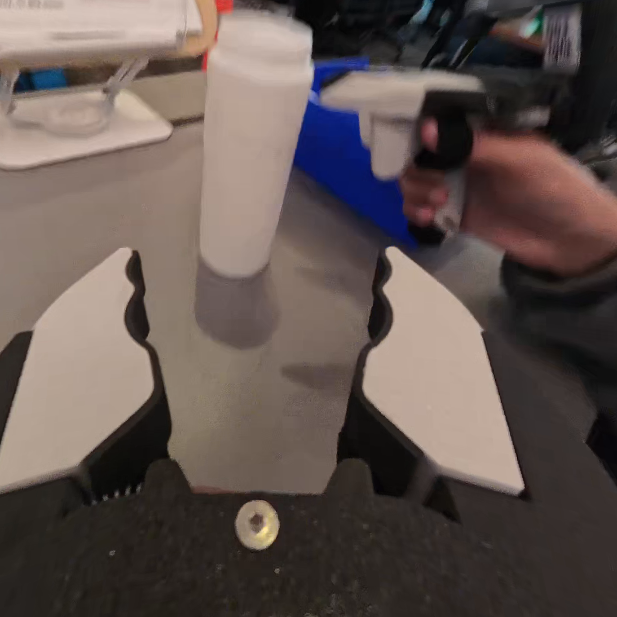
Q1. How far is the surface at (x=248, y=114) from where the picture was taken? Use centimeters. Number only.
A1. 22.2

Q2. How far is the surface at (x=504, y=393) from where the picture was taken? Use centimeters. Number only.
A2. 8.0

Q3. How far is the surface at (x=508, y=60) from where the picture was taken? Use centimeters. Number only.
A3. 166.6

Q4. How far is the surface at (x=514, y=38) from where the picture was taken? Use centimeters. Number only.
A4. 137.7

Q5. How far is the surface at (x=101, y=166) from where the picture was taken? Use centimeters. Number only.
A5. 39.5

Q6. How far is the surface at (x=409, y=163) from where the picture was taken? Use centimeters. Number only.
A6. 23.6

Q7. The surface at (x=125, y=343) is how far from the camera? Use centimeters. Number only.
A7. 7.9

